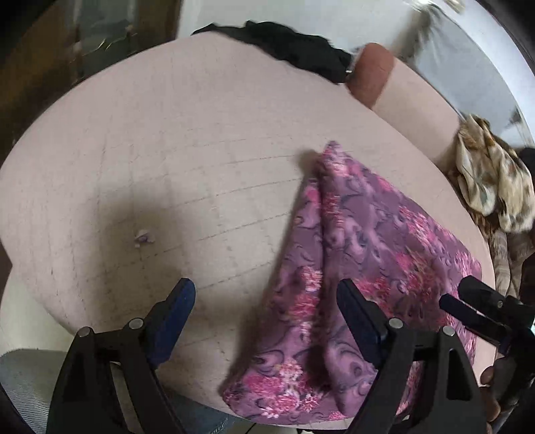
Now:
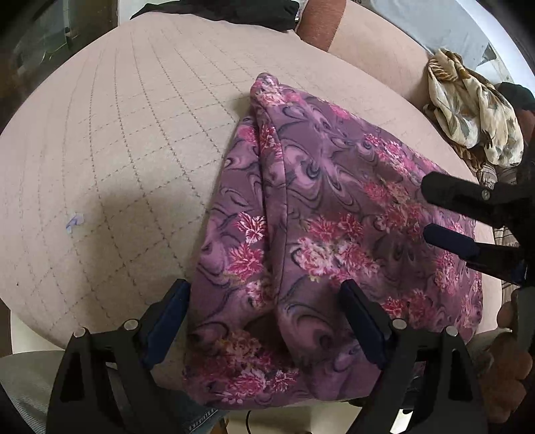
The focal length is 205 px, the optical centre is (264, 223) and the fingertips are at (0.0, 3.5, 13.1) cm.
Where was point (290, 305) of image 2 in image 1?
[337, 342]
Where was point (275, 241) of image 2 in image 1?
[330, 292]
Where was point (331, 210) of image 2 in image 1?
[371, 273]
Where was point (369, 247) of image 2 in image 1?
[392, 304]
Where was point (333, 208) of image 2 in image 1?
[372, 271]
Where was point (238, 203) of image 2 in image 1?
[305, 258]
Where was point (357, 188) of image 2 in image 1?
[390, 256]
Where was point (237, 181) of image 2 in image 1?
[305, 239]
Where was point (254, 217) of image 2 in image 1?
[315, 271]
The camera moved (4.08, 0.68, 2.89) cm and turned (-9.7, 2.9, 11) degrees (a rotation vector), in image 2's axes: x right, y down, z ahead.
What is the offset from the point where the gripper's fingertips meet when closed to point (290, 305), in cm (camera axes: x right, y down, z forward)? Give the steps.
In image 1: (337, 342)
Lens distortion: too large to triangulate
Estimated depth ~ 9.7 cm
Right of the camera ~ 1.3 cm
Down from the camera ~ 4.1 cm
From the fingertips = (right, down, depth) - fingertips = (1.3, 4.1, 9.7) - (0.0, 3.5, 13.1) = (1.3, 0.6, -3.4) cm
Would the fingertips close on that exact spot? maybe
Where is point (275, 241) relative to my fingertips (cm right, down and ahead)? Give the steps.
In image 1: (330, 292)
Lens distortion: too large to triangulate
Estimated depth ~ 11.8 cm
Right of the camera = (x - centre x) * depth / focal length = (275 - 264) * 11.8 / 205 = 0.6 cm
Down from the camera = (y - centre y) * depth / focal length = (241 - 223) * 11.8 / 205 = 1.0 cm
From the fingertips = (right, down, depth) - fingertips = (0.6, 1.0, 11.8) - (0.0, 3.5, 13.1) = (0.6, -2.5, -1.3) cm
Would the fingertips close on that exact spot? no
